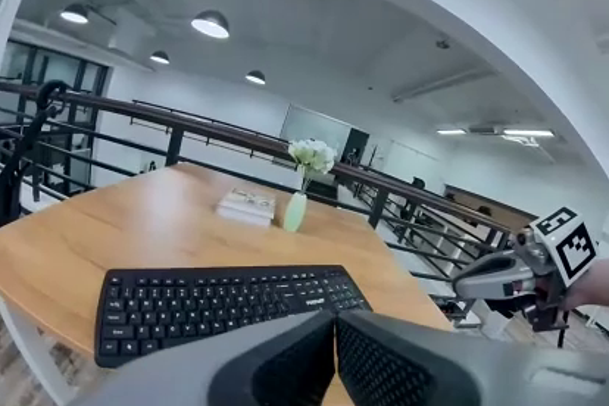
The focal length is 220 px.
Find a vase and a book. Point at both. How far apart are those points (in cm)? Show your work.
Vase: pixel (294, 214), depth ≈ 69.0 cm
Book: pixel (241, 206), depth ≈ 66.7 cm
Difference across the image ≈ 16.8 cm
Depth difference = 69.0 - 66.7 = 2.3 cm
Straight-line distance = √(difference across the image² + depth difference²) = √(16.8² + 2.3²) = 17.0 cm
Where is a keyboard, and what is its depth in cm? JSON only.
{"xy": [150, 311], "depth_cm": 22.5}
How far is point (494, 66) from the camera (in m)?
1.409
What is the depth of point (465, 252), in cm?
213.5
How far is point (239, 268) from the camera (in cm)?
36.5
